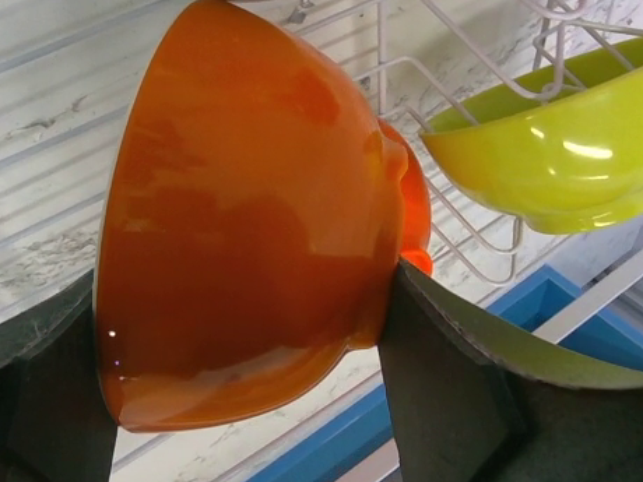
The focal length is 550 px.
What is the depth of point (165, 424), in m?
0.113
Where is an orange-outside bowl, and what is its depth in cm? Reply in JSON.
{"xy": [267, 206], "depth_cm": 10.6}
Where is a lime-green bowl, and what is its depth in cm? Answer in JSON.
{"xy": [575, 164], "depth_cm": 19.4}
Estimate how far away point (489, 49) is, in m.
0.306
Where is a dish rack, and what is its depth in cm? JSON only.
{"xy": [18, 241], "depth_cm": 21.3}
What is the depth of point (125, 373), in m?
0.103
